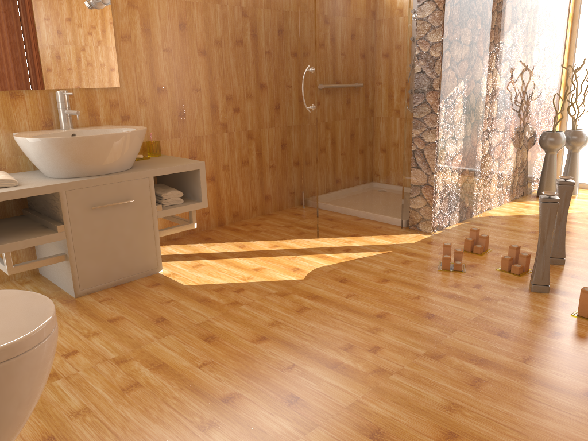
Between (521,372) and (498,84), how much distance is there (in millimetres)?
2430

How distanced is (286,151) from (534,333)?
7.90 ft

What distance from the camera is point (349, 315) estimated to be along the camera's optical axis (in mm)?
2237

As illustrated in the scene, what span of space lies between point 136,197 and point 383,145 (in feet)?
8.82

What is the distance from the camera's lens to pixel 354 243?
10.5 feet

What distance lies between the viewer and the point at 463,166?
11.3 feet

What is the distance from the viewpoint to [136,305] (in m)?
2.39

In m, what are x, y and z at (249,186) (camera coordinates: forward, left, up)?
(3.79, 0.33, 0.25)

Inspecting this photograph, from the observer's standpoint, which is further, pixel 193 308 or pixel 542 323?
pixel 193 308

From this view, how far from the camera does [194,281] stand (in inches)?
105

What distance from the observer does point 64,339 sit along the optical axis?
82.3 inches

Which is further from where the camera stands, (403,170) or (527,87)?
(527,87)

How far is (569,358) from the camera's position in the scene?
1.86m

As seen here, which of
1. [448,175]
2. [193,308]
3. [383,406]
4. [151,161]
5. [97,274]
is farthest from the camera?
[448,175]

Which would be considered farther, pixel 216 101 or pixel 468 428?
pixel 216 101

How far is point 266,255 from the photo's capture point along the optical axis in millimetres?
3023

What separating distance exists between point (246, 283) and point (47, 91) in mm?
1465

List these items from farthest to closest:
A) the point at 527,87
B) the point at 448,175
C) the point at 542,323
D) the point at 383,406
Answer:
the point at 527,87 → the point at 448,175 → the point at 542,323 → the point at 383,406

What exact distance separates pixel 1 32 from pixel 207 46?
1.22 metres

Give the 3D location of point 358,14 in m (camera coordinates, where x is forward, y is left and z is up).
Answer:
(4.29, -0.54, 1.74)

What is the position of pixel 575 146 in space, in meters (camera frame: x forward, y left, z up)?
(4.21, -2.33, 0.62)

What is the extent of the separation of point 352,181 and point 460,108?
1501 mm

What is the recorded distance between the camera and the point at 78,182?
2.40 meters
